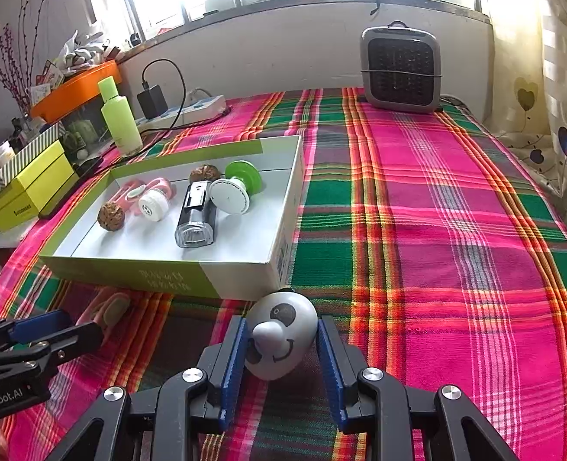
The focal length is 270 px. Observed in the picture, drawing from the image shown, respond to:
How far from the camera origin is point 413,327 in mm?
122

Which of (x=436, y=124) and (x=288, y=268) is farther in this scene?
(x=436, y=124)

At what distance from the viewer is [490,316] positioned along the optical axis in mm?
114

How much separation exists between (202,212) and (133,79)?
2.228 feet

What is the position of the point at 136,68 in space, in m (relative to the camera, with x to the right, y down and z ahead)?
(-0.400, -0.464, 0.560)

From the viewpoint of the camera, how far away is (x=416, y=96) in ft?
1.03

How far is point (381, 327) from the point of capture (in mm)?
126

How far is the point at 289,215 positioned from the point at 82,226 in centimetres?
24.1

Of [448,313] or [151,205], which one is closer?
[448,313]

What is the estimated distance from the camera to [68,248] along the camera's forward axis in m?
0.22

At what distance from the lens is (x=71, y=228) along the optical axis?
22.3 centimetres

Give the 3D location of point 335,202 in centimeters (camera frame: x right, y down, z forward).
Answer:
(4.1, -2.3, 20.7)

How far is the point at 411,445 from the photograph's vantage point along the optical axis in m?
0.04

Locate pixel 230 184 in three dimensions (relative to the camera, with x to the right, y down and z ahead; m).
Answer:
(-0.038, -0.034, 0.192)

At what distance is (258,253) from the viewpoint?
0.18m

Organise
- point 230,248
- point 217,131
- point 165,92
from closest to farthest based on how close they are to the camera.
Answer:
point 230,248 < point 217,131 < point 165,92

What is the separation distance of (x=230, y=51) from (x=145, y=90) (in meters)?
0.22

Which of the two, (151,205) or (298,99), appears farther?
(298,99)

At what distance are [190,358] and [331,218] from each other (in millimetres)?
134

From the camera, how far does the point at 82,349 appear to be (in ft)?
0.39

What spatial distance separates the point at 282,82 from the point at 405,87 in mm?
337

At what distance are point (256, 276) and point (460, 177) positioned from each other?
21.2 cm

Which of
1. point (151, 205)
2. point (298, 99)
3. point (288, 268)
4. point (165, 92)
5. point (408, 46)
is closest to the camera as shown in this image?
point (288, 268)
